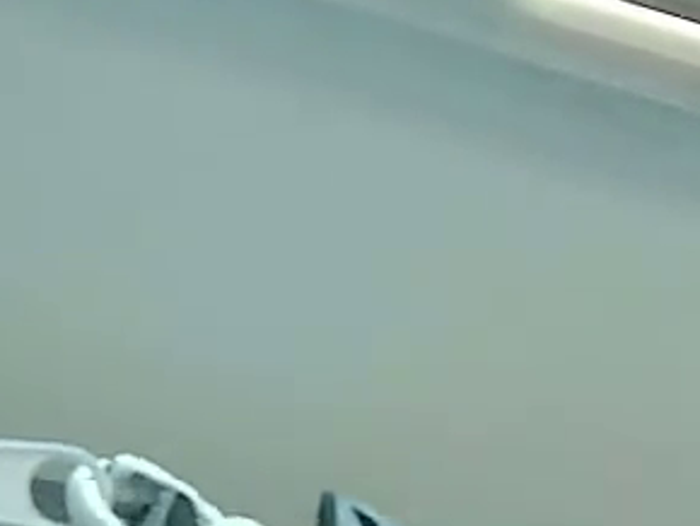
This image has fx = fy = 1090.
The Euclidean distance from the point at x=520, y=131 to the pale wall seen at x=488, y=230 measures 4.5 centimetres.
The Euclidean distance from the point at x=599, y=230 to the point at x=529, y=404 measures 8.8 centimetres.
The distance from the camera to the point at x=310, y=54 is 46.7 centimetres.
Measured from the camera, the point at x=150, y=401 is 51.5 centimetres away.
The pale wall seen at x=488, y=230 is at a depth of 48.6 centimetres.
